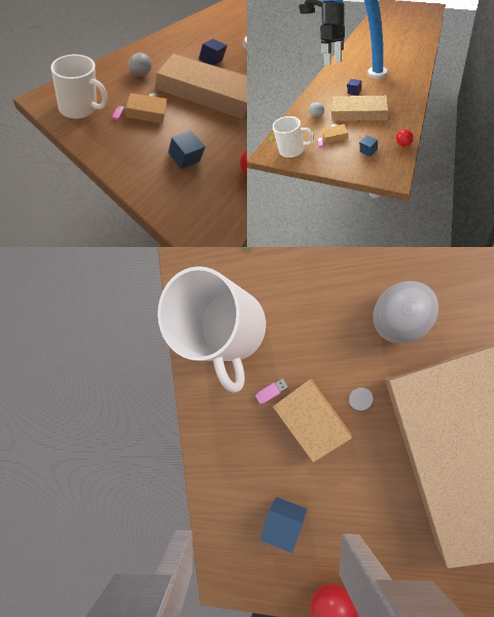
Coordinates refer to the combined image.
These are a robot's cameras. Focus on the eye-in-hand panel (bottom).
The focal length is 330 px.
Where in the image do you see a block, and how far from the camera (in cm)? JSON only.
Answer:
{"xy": [283, 524], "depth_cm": 38.3}

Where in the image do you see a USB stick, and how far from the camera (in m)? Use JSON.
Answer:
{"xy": [271, 391], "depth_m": 0.389}

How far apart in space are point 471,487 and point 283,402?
0.667 feet

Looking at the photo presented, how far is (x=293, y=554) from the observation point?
0.43 metres

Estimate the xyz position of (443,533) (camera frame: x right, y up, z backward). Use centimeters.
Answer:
(19.8, -10.3, -33.1)

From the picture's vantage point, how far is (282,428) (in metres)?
0.40

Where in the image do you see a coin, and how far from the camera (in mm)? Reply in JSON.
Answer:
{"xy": [361, 399], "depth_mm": 369}

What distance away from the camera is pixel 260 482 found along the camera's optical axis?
42.6 centimetres

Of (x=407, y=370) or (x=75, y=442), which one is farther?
(x=75, y=442)

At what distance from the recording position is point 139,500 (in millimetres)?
1538

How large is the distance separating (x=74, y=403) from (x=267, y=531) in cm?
144.0

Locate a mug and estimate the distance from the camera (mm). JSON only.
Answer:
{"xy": [210, 321], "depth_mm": 399}

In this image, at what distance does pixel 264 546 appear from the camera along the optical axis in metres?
0.44

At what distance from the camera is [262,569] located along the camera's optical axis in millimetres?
452

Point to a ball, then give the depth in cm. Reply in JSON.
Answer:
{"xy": [405, 311], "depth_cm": 29.2}

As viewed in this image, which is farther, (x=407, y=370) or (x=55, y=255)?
(x=55, y=255)

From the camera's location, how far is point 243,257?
1.237 feet

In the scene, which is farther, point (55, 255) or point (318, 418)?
point (55, 255)

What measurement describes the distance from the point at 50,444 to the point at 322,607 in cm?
164.3

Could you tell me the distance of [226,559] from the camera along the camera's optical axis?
465mm

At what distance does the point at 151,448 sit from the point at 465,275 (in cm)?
133.0

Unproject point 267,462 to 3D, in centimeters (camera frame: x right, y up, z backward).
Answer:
(2.6, -3.9, -41.8)

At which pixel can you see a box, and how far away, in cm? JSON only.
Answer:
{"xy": [313, 421], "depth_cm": 36.4}
